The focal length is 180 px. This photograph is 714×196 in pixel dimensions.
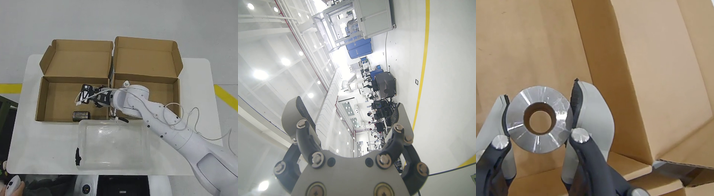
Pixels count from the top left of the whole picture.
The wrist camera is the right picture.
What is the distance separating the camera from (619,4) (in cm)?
19.0

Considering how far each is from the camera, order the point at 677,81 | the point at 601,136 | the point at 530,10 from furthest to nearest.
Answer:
the point at 677,81 → the point at 530,10 → the point at 601,136

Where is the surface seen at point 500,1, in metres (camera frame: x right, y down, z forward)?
(-0.116, -0.121, 0.197)

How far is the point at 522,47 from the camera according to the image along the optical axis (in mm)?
203

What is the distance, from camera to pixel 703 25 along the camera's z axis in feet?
1.105

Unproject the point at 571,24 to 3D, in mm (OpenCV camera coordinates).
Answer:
(-31, -96, 232)

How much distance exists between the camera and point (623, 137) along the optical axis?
205mm

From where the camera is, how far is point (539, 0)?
8.59 inches

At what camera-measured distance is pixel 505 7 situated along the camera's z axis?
19.9 cm

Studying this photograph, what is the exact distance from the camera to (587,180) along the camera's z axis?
76mm

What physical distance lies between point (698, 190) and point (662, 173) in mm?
48

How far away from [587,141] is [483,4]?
0.214 meters

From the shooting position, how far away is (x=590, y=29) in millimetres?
216

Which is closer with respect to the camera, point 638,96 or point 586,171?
point 586,171

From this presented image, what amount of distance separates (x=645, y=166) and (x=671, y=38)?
7.05 inches

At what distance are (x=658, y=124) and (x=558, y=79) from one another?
0.117 metres

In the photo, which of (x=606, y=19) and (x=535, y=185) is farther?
(x=606, y=19)

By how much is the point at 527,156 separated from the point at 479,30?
0.522ft

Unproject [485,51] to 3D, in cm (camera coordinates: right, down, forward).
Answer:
(-12.6, -5.6, 18.4)

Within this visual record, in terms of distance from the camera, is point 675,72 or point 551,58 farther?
point 675,72

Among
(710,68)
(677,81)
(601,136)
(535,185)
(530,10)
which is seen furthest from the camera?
(710,68)

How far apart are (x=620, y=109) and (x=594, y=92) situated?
0.095 meters

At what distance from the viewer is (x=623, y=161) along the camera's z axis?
0.632 ft
